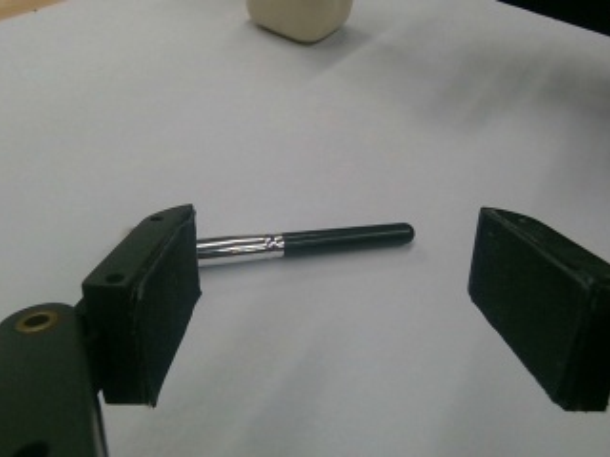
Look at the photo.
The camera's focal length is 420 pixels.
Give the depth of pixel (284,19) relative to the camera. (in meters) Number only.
0.354
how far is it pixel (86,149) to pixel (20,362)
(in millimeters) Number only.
222
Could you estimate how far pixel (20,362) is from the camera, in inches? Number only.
2.3
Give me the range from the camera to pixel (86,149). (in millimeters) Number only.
247
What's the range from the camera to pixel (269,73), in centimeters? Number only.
33.2
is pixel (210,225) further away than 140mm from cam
yes
